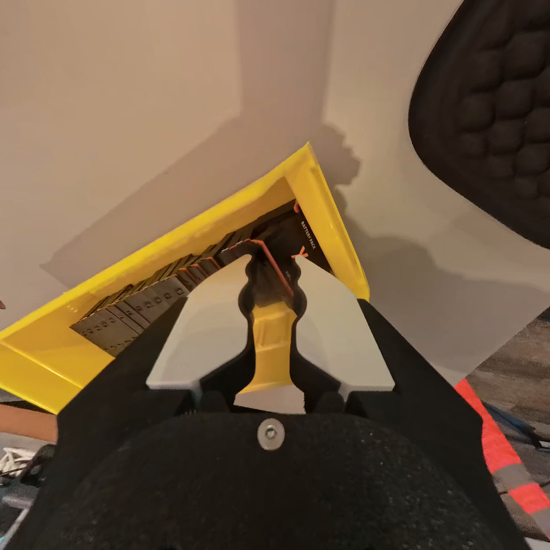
Where along the depth axis is the surface at (138, 17), counting from the camera? Report lengths in metres. Return JSON. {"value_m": 0.124}
Where along the depth axis is the surface at (158, 58), counting from the camera? Report lengths in metres. Return JSON. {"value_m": 0.134}
Where along the depth axis is the surface at (187, 82), counting from the camera? Report lengths in metres. Return JSON. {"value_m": 0.139}
Where along the depth axis is the surface at (165, 329), counting from the camera? Report lengths in metres. Return JSON. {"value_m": 0.078}
